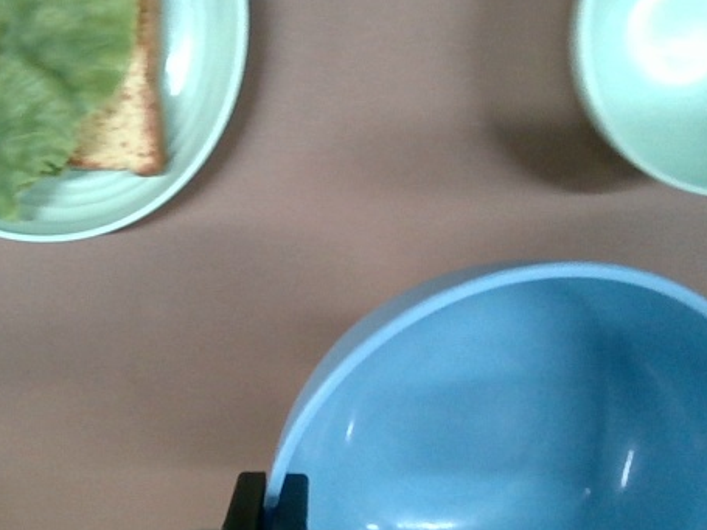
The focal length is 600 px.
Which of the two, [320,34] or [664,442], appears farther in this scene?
[320,34]

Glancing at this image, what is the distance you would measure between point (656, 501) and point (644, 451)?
0.047 ft

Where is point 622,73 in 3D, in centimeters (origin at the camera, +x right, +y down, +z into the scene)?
(11.9, -8.4, 28.1)

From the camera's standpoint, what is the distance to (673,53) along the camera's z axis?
0.286 metres

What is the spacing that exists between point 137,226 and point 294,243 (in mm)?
81

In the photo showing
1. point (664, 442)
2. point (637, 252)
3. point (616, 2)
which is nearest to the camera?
point (664, 442)

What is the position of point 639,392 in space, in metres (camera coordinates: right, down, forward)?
(0.083, 0.037, 0.179)

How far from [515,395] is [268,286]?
16.0cm

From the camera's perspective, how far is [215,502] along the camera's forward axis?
34.2 cm

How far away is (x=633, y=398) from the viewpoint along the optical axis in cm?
18.0

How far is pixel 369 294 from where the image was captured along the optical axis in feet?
1.038

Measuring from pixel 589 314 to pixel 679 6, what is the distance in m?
0.185

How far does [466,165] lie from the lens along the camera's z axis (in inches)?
11.95

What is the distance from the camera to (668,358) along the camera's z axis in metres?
0.165

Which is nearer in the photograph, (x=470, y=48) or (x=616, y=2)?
(x=616, y=2)

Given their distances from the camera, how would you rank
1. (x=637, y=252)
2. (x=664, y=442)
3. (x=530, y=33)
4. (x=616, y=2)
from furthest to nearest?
1. (x=637, y=252)
2. (x=530, y=33)
3. (x=616, y=2)
4. (x=664, y=442)

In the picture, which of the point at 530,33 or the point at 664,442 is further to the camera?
the point at 530,33

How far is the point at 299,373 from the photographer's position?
0.325 meters

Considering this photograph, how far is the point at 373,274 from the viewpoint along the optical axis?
0.314m

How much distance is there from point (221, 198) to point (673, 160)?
20.6 centimetres

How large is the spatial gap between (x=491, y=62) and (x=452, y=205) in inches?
2.70

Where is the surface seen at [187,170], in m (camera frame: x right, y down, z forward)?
(-0.076, -0.043, 0.271)

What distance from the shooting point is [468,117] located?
11.74 inches
